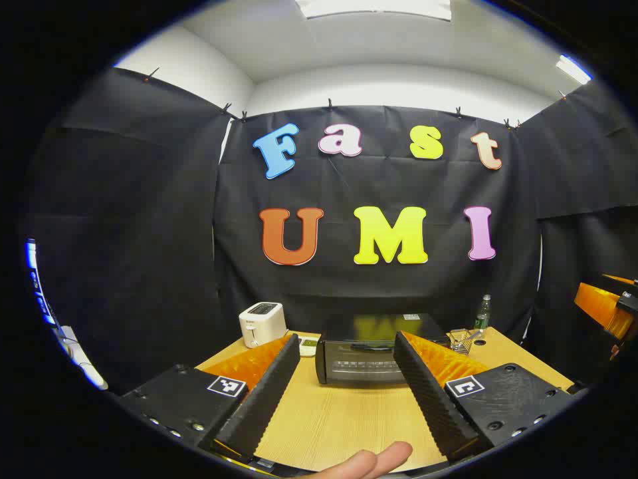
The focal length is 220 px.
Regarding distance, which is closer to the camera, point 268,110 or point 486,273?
point 486,273

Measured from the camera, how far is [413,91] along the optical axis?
0.937m

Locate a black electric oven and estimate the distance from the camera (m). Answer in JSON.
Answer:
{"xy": [371, 356], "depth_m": 0.411}

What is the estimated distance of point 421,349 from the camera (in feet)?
0.345

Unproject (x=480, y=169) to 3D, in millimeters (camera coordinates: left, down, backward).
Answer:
(-780, -406, -774)

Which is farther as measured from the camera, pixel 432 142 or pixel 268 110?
pixel 268 110

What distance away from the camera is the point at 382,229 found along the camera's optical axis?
87.2 centimetres

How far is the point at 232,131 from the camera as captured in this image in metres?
1.039

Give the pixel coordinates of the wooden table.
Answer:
(340,419)

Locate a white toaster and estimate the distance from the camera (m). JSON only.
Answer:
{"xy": [262, 324], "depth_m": 0.616}

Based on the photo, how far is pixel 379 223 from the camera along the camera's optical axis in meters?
0.878

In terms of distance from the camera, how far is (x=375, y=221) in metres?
0.882

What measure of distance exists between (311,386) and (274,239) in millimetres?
700

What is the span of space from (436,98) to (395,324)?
1463 mm

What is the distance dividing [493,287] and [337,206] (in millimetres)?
851

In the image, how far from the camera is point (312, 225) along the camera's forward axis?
93.4 centimetres

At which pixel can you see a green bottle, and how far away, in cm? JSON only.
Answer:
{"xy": [483, 313], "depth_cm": 53.9}

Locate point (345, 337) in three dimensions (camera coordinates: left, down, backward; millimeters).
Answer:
(-55, 255, -437)

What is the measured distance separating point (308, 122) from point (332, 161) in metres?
0.339

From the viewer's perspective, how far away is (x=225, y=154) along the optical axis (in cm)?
102.2

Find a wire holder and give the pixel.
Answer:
(462, 340)
